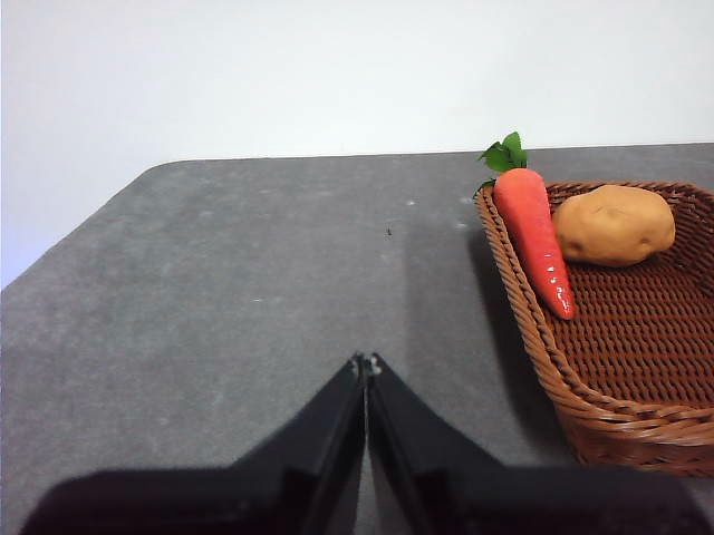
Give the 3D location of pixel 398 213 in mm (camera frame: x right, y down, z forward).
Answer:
(37, -62, 568)

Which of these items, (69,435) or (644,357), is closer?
(69,435)

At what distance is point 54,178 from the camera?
808 mm

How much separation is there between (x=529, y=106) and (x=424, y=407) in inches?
28.95

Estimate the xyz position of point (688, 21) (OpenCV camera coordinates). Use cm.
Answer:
(43.7, -33.4, 68.3)

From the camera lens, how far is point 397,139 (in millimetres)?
772

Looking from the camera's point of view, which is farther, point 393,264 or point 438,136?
point 438,136

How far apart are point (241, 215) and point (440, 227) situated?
22.6 centimetres

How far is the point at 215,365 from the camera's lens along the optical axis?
13.55 inches

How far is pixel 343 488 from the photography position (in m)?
0.096

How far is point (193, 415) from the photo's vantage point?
30.3cm

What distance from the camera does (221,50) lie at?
2.341 ft

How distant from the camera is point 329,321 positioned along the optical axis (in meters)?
0.385

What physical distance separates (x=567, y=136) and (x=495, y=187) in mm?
399

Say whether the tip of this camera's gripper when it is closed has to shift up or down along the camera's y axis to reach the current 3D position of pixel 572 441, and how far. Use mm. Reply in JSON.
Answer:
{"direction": "down", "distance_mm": 61}

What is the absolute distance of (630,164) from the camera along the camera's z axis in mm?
685

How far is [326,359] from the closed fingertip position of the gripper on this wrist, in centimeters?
21.8

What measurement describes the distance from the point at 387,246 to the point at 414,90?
13.48 inches

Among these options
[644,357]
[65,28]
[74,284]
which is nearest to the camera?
[644,357]

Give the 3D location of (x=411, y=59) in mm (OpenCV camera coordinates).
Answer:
(64, -294, 716)

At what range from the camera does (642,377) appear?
0.306 meters

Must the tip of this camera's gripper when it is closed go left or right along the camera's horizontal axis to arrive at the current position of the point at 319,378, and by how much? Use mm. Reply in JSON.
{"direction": "left", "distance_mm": 30}

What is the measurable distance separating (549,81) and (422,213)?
33.0 cm

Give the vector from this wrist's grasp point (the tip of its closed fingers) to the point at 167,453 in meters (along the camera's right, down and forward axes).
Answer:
(-0.108, 0.075, 0.147)

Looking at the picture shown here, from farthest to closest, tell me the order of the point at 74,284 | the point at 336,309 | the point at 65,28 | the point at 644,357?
the point at 65,28 → the point at 74,284 → the point at 336,309 → the point at 644,357

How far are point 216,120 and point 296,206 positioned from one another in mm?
260

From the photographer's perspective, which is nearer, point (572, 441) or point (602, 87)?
point (572, 441)
